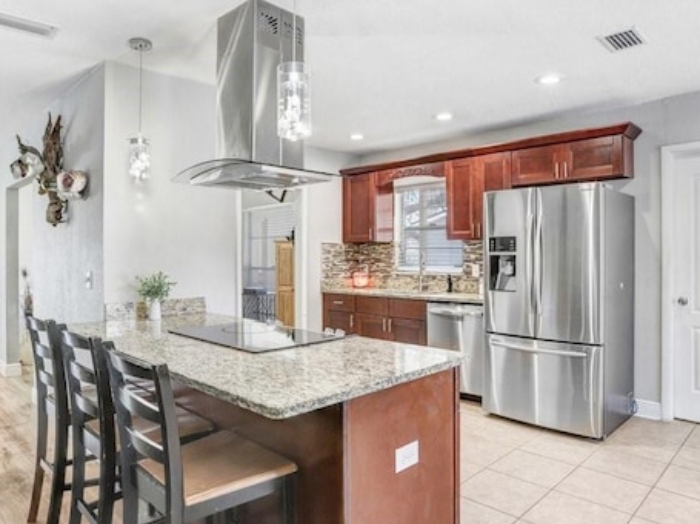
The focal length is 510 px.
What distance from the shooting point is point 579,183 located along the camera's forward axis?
391cm

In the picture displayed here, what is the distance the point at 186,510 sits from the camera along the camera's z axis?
148 centimetres

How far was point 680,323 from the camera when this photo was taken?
386 cm

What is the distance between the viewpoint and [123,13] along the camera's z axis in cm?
256

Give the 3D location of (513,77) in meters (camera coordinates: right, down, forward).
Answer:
(1.13, -1.28, 3.46)

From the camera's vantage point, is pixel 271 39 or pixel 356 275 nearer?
pixel 271 39

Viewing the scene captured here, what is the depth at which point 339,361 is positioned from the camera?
6.21 ft

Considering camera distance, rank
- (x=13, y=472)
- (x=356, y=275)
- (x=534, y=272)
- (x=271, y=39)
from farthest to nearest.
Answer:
(x=356, y=275)
(x=534, y=272)
(x=13, y=472)
(x=271, y=39)

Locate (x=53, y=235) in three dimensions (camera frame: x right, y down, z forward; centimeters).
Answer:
(-226, -20, 393)

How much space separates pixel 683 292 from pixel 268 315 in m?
5.57

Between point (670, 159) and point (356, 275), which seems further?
point (356, 275)

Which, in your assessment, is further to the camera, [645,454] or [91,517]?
[645,454]

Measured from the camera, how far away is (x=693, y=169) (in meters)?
3.77

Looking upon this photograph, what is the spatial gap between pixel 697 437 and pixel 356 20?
3600 millimetres

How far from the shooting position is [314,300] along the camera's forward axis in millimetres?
5503

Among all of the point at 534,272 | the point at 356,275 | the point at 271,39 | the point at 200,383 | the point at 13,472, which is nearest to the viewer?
the point at 200,383

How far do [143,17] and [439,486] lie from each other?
8.57 feet

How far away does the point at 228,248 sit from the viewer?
3.79m

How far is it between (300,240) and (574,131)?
9.20 ft

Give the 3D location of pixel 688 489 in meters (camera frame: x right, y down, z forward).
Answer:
(1.87, 1.25, 2.78)

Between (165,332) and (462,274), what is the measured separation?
3.21 m

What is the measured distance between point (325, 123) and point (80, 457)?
3.44 meters

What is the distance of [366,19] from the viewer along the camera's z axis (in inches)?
103
